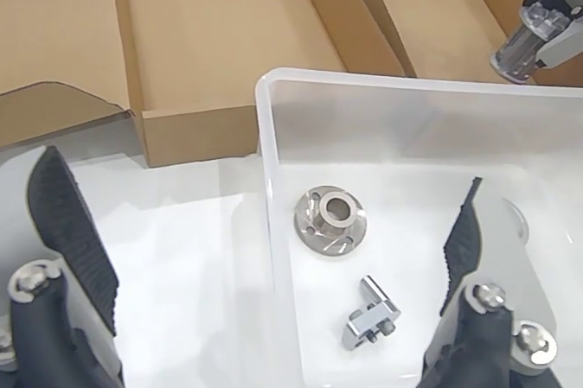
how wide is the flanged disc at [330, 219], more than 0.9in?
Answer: Yes
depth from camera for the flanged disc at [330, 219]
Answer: 30.8cm
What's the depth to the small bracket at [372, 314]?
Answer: 27.9cm
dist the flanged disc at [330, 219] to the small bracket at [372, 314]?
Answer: 7.1cm
